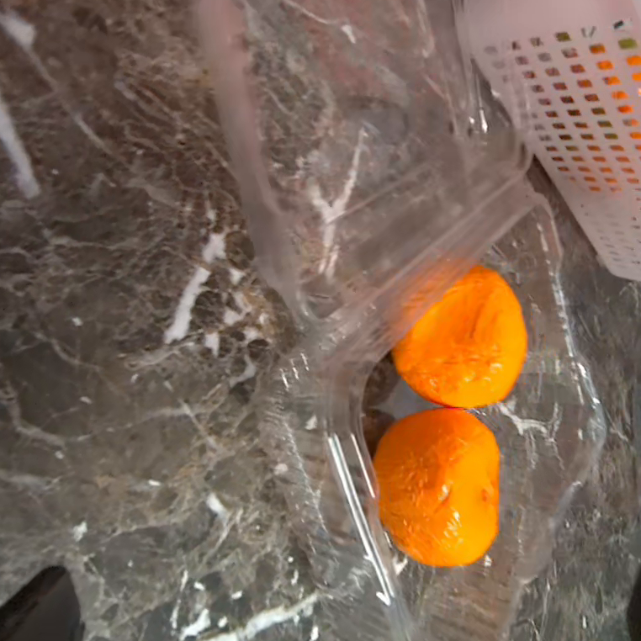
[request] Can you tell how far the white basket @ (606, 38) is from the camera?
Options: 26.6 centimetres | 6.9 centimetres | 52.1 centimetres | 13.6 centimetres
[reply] 26.6 centimetres
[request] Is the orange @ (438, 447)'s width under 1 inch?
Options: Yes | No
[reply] No
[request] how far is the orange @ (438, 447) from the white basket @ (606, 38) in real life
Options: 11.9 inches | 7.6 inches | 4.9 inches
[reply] 7.6 inches
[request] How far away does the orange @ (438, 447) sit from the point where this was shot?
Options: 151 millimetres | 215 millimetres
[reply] 215 millimetres
